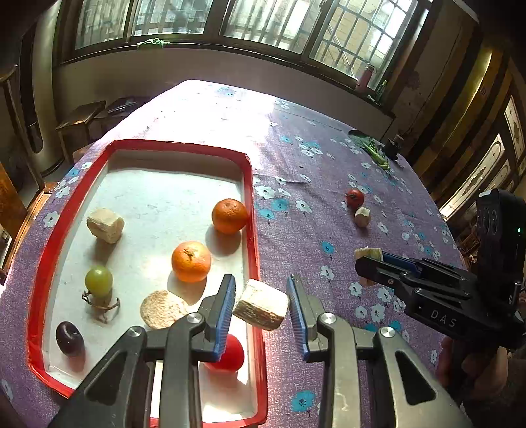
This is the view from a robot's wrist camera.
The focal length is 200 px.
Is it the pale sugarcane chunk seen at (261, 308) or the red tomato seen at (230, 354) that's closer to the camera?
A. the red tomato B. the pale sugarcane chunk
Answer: B.
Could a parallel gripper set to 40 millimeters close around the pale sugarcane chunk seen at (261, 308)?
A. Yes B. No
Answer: A.
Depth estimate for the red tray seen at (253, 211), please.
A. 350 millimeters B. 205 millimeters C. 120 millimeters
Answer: B.
